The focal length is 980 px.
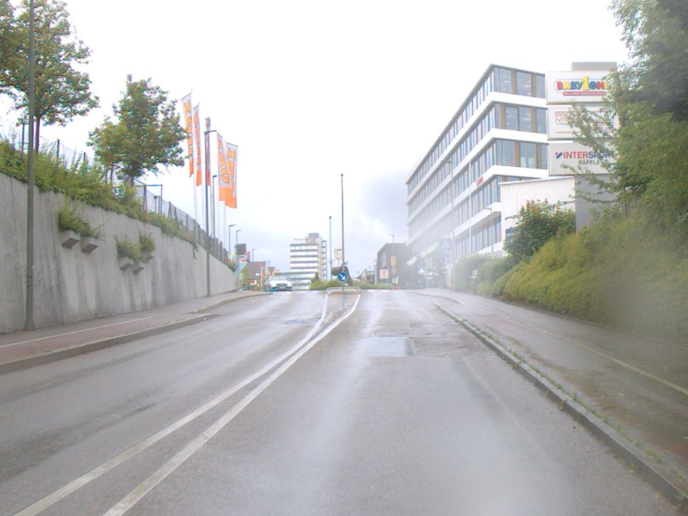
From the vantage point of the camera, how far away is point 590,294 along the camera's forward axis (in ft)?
78.8

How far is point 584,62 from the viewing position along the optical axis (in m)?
40.9

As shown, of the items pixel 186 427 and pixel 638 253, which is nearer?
pixel 186 427

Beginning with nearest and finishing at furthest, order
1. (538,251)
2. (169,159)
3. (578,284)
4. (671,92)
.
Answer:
(671,92) < (578,284) < (538,251) < (169,159)

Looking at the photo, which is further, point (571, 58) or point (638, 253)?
point (571, 58)

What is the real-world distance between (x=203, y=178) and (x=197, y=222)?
4.54 metres

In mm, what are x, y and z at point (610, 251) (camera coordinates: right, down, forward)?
(7408, -183, 26891)

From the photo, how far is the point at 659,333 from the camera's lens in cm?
1702

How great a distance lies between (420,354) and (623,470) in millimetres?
9887

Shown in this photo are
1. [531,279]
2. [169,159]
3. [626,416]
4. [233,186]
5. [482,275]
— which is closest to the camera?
[626,416]

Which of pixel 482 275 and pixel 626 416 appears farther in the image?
pixel 482 275

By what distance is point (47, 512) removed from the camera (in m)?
6.77

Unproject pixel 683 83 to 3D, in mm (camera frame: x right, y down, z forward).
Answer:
(3823, -1872, 10829)

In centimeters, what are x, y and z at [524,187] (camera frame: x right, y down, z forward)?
(1010, -375, 5437)

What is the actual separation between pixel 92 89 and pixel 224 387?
20.5m

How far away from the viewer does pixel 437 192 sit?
6407 cm

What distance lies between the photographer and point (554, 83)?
1605 inches

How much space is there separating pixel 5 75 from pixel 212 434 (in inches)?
919

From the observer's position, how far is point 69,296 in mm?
25945

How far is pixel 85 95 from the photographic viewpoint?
30675 millimetres

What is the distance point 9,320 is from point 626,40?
45.9 feet

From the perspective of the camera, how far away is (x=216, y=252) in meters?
60.5

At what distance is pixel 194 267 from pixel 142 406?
35.3 meters
